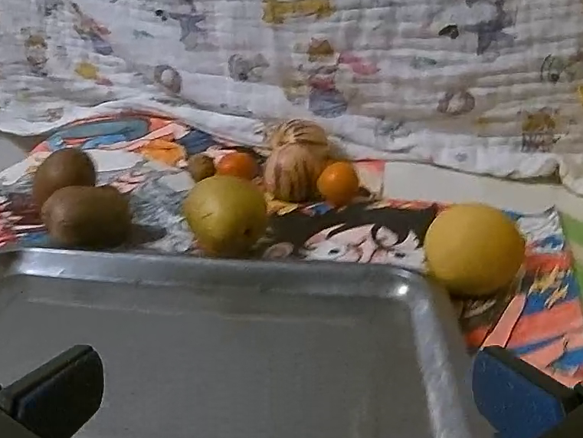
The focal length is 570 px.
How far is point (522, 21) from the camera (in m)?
0.48
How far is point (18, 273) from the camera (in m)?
0.36
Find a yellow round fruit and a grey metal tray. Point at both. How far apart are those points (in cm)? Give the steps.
Yellow round fruit: pixel (474, 246), depth ≈ 32.4 cm
Grey metal tray: pixel (257, 381), depth ≈ 26.9 cm
Difference across the image ≈ 13.9 cm
Depth difference = 32.4 - 26.9 = 5.5 cm
Total distance = √(difference across the image² + depth difference²) = √(13.9² + 5.5²) = 14.9 cm
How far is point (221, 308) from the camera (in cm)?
33.1
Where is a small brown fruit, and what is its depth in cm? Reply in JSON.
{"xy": [66, 166], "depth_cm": 43.0}
